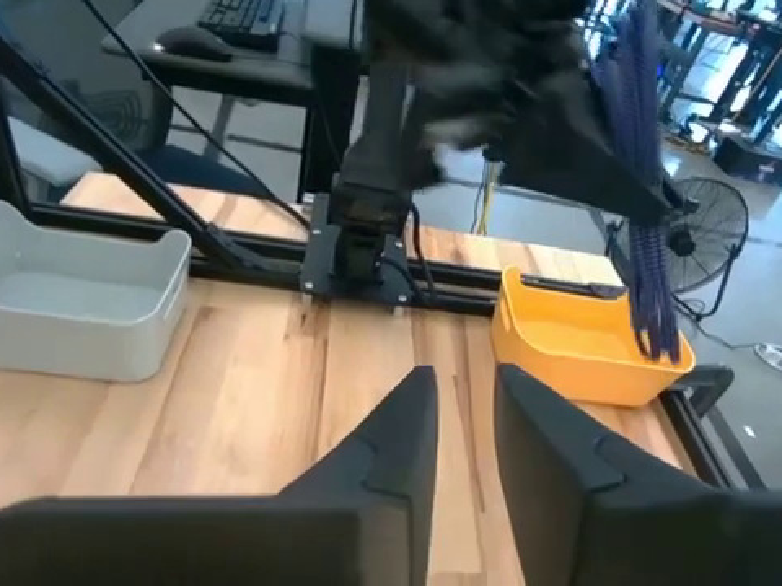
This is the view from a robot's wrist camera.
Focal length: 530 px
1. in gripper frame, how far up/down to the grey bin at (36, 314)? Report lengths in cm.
down 9.7 centimeters
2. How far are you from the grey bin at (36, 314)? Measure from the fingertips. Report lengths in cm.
about 41.4 centimeters
